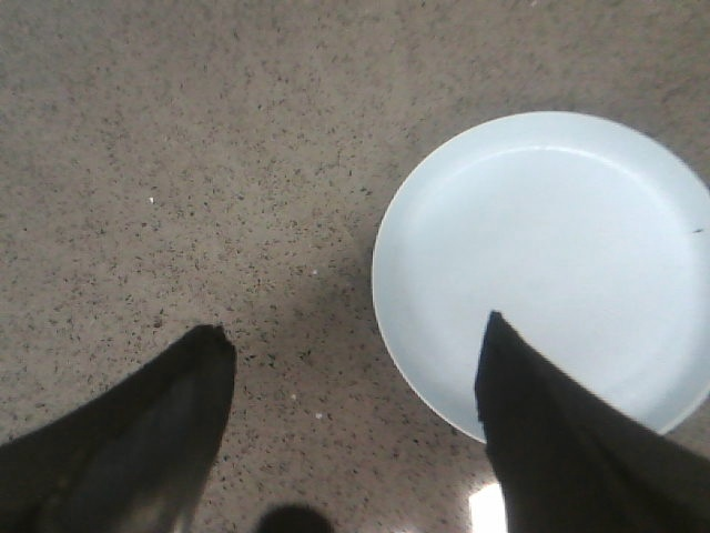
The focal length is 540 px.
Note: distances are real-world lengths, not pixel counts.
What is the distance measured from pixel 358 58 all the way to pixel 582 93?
0.464 feet

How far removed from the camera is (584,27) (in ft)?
1.13

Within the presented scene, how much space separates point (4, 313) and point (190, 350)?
12.04 inches

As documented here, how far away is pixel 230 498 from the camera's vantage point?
293mm

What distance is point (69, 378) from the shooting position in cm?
32.4

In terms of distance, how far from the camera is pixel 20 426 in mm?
320

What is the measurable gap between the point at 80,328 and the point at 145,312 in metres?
0.04

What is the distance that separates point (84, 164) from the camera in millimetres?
364

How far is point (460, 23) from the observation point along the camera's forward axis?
35.5 centimetres

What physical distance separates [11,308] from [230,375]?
294mm

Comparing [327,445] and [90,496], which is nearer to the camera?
[90,496]

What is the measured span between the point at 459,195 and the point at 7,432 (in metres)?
0.30

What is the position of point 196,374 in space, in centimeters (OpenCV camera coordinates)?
(-2.9, 2.4, 9.8)

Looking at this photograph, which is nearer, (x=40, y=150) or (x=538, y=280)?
(x=538, y=280)

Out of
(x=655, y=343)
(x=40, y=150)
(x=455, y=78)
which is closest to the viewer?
(x=655, y=343)

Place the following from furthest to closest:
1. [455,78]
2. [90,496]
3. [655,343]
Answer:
[455,78]
[655,343]
[90,496]

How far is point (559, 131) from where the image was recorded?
308mm

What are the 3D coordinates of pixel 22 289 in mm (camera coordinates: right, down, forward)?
(-209, 30, 345)

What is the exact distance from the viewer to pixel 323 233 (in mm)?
328

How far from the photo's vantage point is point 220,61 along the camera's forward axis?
1.219 ft

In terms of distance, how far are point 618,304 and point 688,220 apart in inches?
2.28

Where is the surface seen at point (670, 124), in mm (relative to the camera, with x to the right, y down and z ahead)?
(183, -68, 320)
